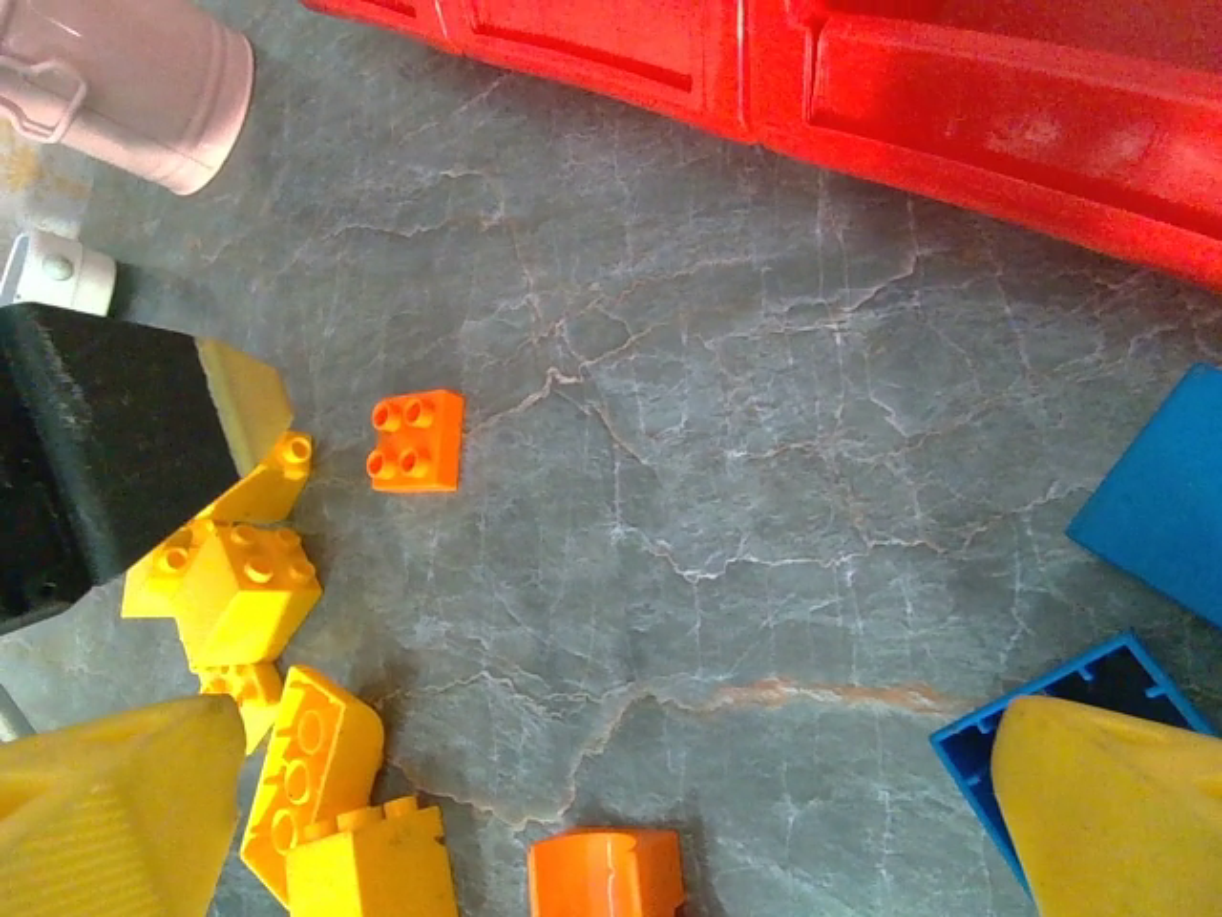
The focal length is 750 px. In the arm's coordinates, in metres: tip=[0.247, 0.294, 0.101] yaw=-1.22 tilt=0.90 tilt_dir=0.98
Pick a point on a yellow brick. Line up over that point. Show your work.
Yellow brick: pixel (375, 860)
Spot straight below the gripper: (855, 690)
Error right in the picture ≈ -0.124 m
Error up in the picture ≈ -0.048 m
Picture right, in the arm's axes = (cos(yaw), sin(yaw)) = (cos(-1.22), sin(-1.22)) = (0.344, -0.939)
Picture up, in the arm's axes = (-sin(yaw), cos(yaw)) = (0.939, 0.344)
Move = error right × picture right + error up × picture up = -0.124 × (0.344, -0.939) + (-0.048) × (0.939, 0.344) = (-0.088, 0.100) m
Goal = tip + move = (0.247, 0.294) + (-0.088, 0.100) = (0.159, 0.394) m
Length of the move = √((-0.088)² + 0.100²) = 0.133 m
Already lined up (within 0.02 m)? 0.133 ≥ 0.02, so no
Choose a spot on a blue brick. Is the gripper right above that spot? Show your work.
Blue brick: pixel (1117, 677)
Spot straight below the gripper: (855, 690)
Error right in the picture ≈ 0.051 m
Error up in the picture ≈ 0.006 m
Picture right, in the arm's axes = (cos(yaw), sin(yaw)) = (cos(-1.22), sin(-1.22)) = (0.344, -0.939)
Picture up, in the arm's axes = (-sin(yaw), cos(yaw)) = (0.939, 0.344)
Move = error right × picture right + error up × picture up = 0.051 × (0.344, -0.939) + 0.006 × (0.939, 0.344) = (0.023, -0.046) m
Goal = tip + move = (0.247, 0.294) + (0.023, -0.046) = (0.270, 0.248) m
Length of the move = √(0.023² + (-0.046)²) = 0.051 m
Lined up (within 0.02 m)? 0.051 ≥ 0.02, so no
